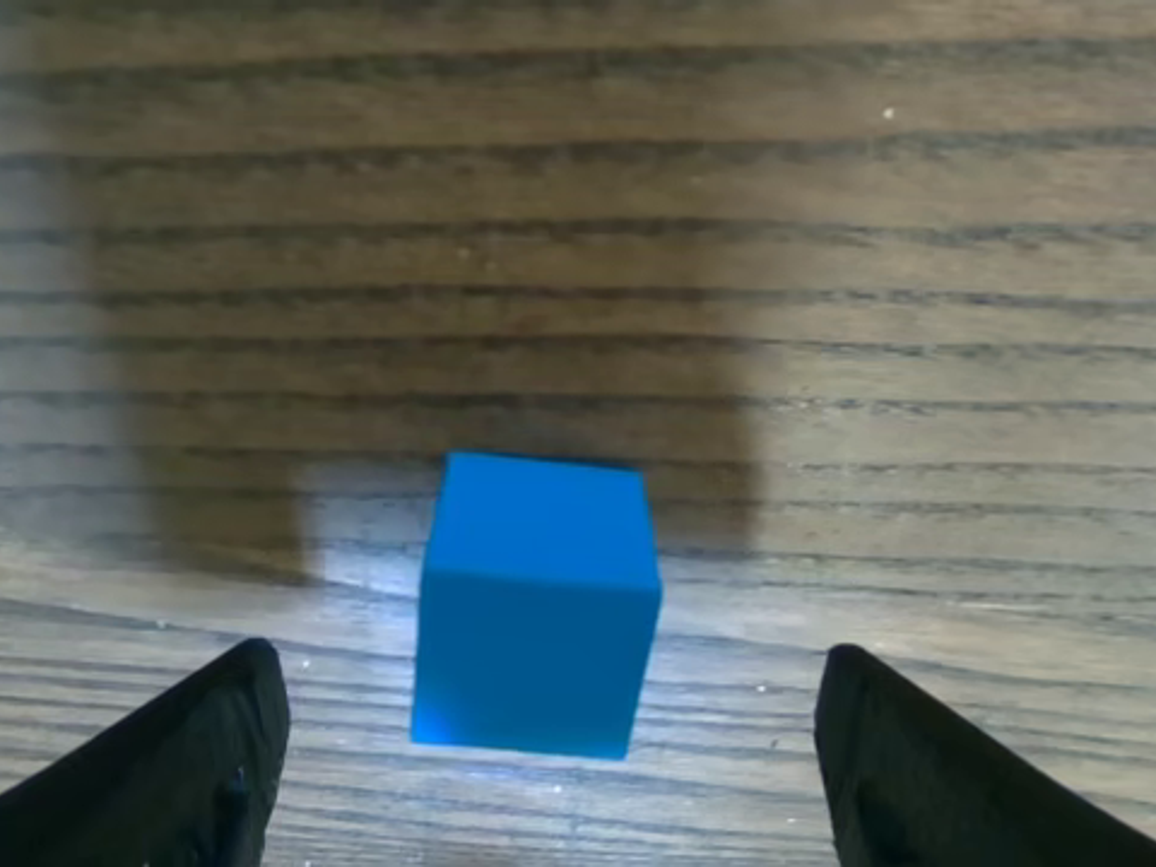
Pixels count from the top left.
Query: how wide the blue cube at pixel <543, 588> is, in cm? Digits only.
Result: 2.6
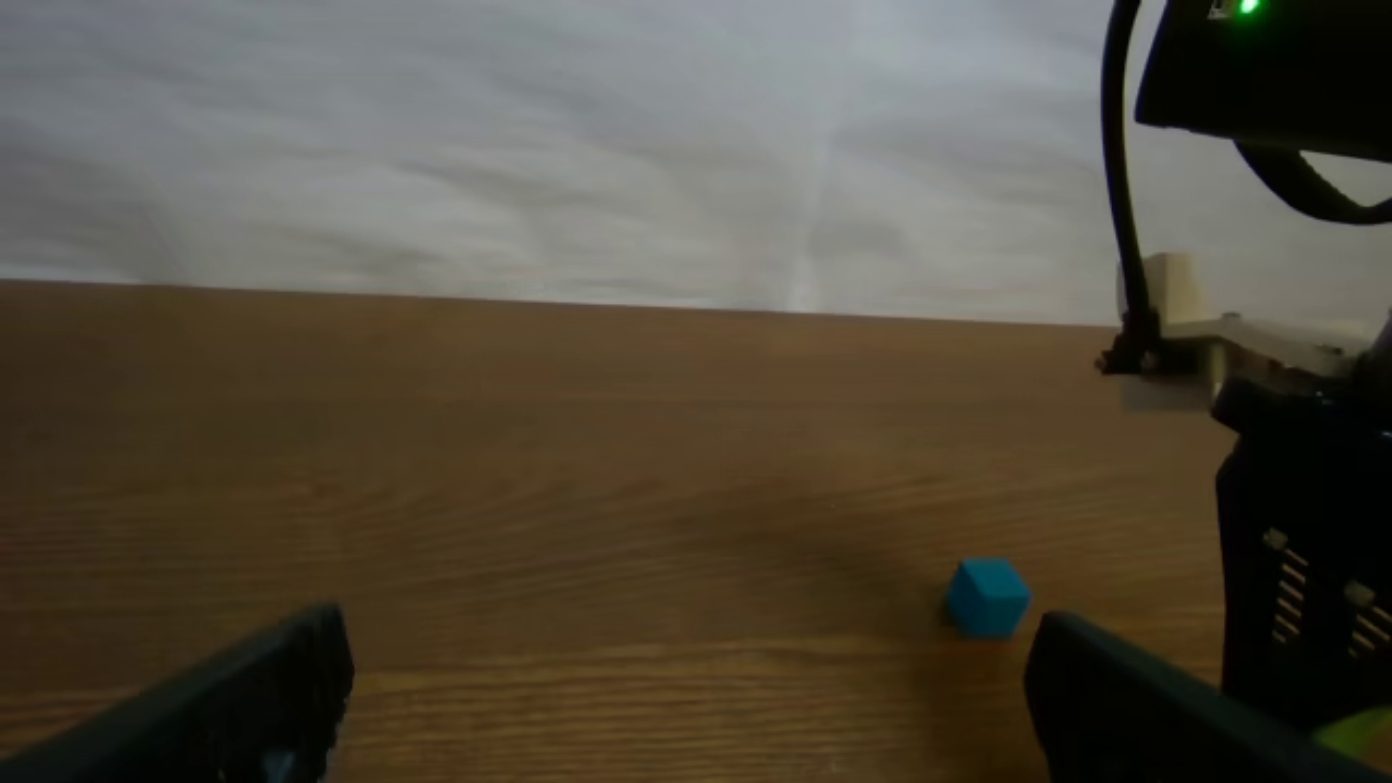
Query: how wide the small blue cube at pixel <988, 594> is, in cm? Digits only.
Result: 3.7
